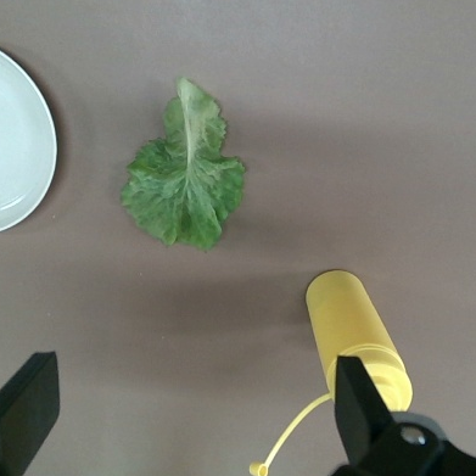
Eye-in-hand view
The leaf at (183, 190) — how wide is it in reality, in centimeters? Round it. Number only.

11

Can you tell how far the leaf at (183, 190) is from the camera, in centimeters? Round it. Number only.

47

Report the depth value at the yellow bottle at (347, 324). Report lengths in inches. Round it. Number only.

16

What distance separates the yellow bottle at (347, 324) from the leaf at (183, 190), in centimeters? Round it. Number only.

20

